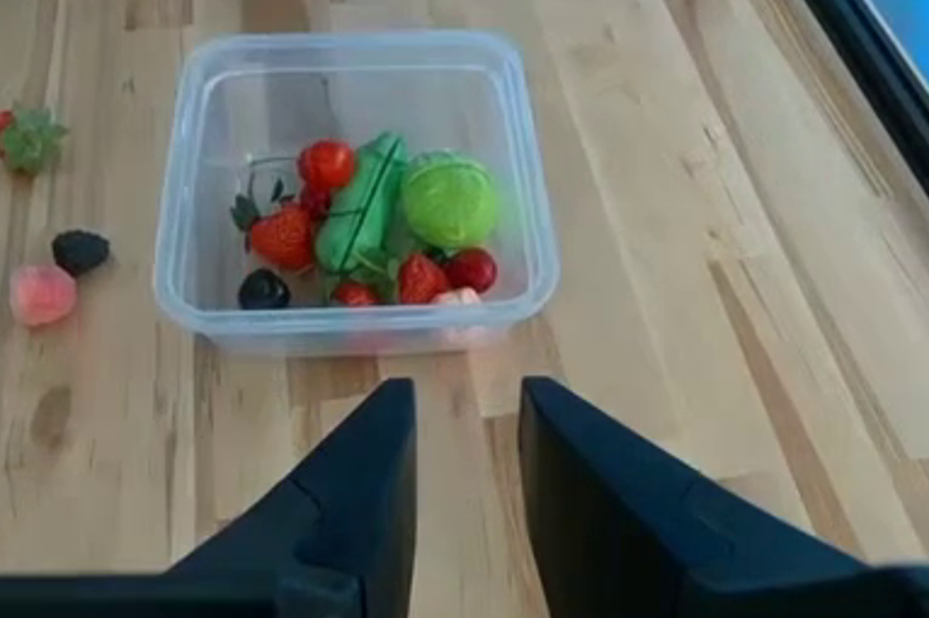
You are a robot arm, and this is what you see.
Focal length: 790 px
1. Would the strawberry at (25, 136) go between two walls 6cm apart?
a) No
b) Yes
b
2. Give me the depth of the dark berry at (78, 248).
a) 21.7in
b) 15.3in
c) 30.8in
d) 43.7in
b
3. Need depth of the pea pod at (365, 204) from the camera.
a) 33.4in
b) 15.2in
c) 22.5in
b
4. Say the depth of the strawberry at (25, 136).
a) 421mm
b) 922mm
a
